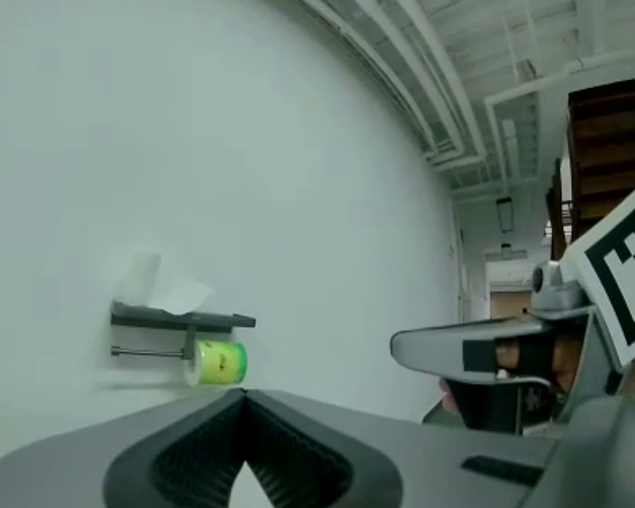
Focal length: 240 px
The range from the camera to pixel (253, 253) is 24.3 inches.
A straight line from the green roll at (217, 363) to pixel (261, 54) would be 40.1 inches long.
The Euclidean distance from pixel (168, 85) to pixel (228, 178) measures 11.5 inches.
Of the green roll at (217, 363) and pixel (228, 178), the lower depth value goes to the green roll at (217, 363).
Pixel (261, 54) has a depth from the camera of 30.3 inches.
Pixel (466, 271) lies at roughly 109.0 inches from the camera.
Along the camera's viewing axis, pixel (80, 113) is 12.5 inches out.
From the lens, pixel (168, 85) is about 18.9 inches away.
